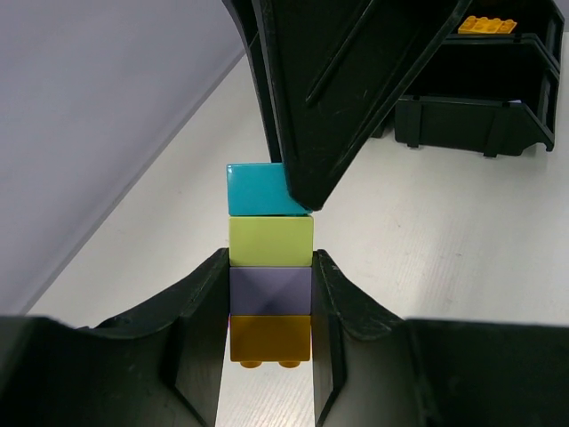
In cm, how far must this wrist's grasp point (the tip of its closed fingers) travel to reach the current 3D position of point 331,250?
26.0

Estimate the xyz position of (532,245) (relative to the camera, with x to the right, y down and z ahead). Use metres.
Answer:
(0.253, 0.026, 0.344)

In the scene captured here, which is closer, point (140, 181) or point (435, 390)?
point (435, 390)

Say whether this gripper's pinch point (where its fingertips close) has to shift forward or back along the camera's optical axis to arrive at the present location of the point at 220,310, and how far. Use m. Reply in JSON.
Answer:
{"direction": "back", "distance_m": 0.025}

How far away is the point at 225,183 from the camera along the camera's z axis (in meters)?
0.51

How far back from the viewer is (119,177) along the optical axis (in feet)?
1.89

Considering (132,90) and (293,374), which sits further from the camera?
(132,90)

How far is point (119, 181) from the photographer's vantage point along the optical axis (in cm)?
57.6

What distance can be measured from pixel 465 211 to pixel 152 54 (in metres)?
0.52

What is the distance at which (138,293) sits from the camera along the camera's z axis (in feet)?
1.45

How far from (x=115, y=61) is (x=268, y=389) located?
0.50m

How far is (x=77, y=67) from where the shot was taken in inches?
18.75

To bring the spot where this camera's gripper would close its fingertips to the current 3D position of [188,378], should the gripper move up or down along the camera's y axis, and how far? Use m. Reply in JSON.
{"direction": "down", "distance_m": 0.022}

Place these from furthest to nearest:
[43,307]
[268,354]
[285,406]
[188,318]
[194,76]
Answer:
[194,76]
[43,307]
[285,406]
[268,354]
[188,318]

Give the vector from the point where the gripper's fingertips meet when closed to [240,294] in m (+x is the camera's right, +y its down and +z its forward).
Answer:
(-0.009, 0.011, -0.021)

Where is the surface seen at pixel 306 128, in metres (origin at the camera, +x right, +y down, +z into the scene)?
(0.008, -0.029, 0.113)

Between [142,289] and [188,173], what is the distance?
0.19 metres

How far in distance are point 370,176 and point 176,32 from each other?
16.60 inches

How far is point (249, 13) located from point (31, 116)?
44.3 centimetres

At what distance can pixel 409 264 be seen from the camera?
0.37 m

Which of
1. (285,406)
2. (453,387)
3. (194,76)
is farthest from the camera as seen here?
(194,76)

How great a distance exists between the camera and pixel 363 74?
0.11 meters

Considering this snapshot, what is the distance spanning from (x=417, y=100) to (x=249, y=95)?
0.32 meters

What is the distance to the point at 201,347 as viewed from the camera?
0.10m

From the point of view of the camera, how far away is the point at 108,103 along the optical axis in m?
0.53

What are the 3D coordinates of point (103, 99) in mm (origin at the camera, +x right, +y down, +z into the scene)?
(-268, -181, 519)

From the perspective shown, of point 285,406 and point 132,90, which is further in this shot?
point 132,90
